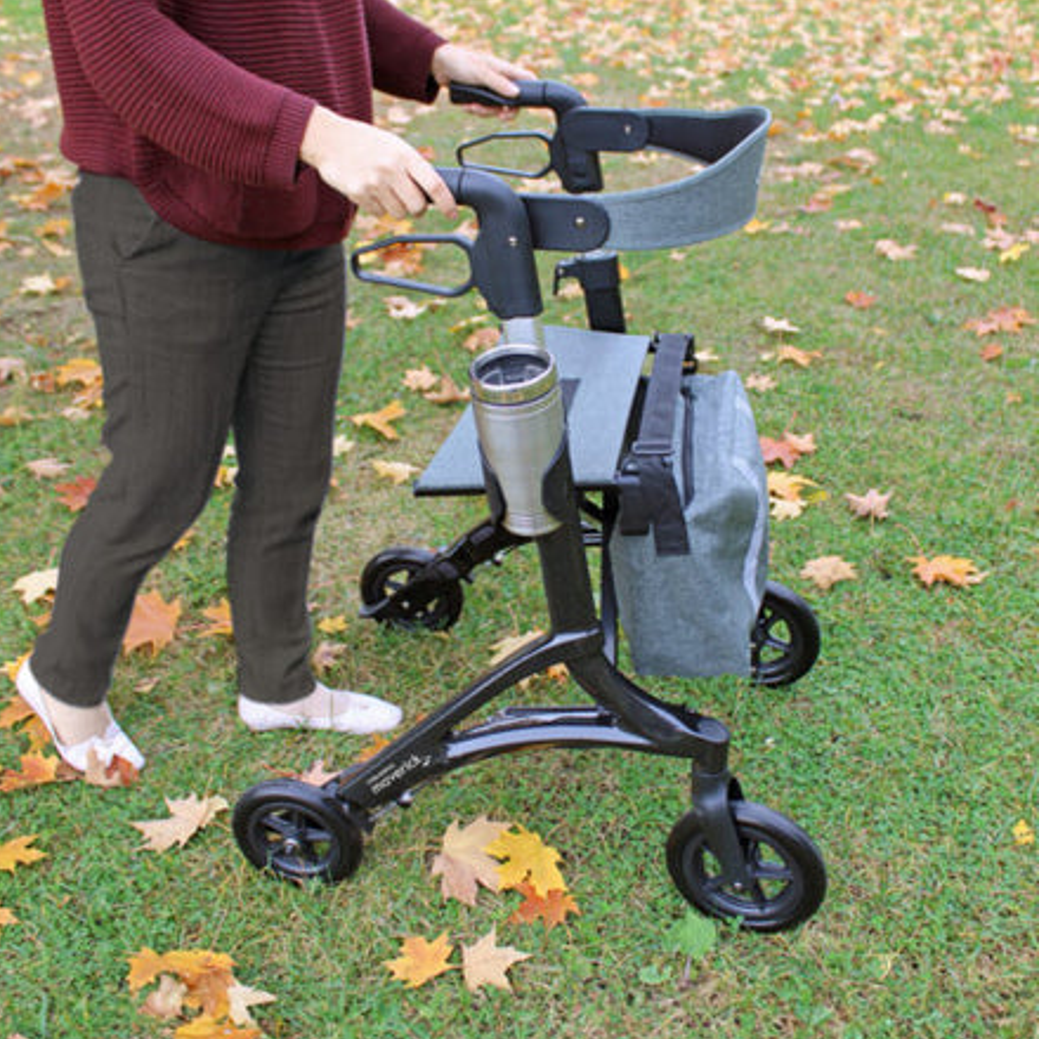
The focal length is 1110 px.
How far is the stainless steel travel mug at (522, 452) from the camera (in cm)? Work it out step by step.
Endpoints: (508, 344), (539, 536)
Actual size ≈ 25.3 cm
Size in pixels = √((539 - 508)² + (536 - 344)²) = 194 px
Distance from the camera = focal length × actual size / size in pixels = 1110 × 25.3 / 194 = 144.8 cm
